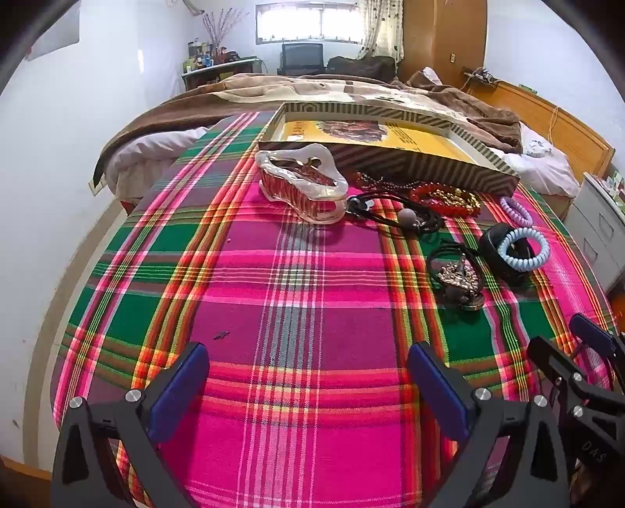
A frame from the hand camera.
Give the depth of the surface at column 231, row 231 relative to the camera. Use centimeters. ~17.2 cm
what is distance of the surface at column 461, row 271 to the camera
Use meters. ~0.141 m
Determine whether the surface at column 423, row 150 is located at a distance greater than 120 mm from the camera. yes
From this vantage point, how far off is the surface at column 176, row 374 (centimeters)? ~7.8 cm
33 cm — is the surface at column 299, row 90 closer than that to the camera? no
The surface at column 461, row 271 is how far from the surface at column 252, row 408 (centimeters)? ~15.2 cm
